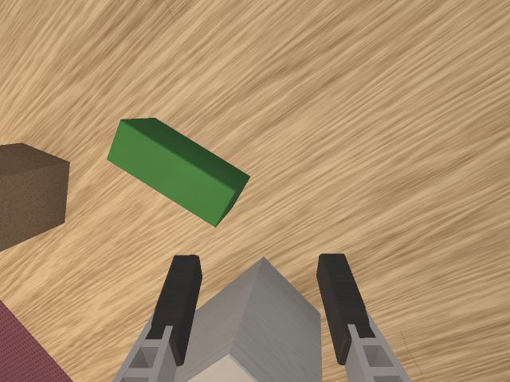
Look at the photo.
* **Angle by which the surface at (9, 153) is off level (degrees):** 90 degrees
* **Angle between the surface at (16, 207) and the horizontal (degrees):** 90 degrees
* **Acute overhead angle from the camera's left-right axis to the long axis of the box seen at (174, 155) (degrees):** 30 degrees
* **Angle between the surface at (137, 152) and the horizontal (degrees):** 0 degrees
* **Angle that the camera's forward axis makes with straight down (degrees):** 20 degrees
